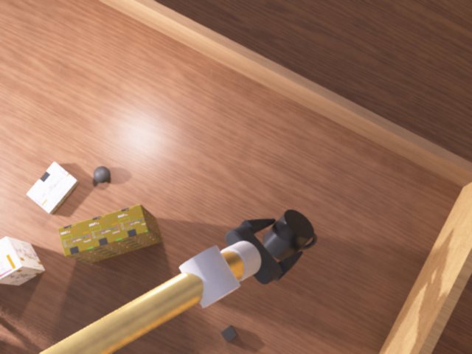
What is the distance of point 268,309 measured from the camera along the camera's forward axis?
2205 millimetres

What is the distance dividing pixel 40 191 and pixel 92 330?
0.641m

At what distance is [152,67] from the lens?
2.292 meters

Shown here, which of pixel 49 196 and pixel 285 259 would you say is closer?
pixel 285 259

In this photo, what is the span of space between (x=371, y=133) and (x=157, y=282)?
0.599 meters

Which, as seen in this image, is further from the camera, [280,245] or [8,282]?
[8,282]

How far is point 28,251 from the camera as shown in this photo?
7.101ft

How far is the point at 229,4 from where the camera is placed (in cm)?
308.0

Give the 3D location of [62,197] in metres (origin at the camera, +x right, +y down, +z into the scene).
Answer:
(-0.401, 0.047, 2.219)

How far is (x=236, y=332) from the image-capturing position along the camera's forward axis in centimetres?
217.2

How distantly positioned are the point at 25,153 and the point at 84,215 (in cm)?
20.6

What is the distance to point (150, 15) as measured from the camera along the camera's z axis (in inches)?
86.36

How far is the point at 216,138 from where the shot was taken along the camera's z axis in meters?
2.264

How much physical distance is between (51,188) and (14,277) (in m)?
0.237

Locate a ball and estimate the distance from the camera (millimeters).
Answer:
(102, 174), 2219 millimeters

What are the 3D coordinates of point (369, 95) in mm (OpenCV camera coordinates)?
(421, -257, 3026)

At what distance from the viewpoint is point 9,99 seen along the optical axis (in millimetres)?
2291

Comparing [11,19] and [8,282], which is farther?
[11,19]
